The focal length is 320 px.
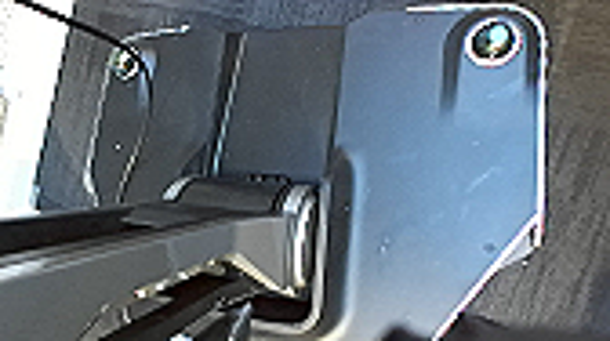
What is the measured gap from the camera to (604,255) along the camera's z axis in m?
0.566

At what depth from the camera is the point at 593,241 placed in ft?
1.853

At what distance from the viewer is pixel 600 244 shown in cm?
56.6
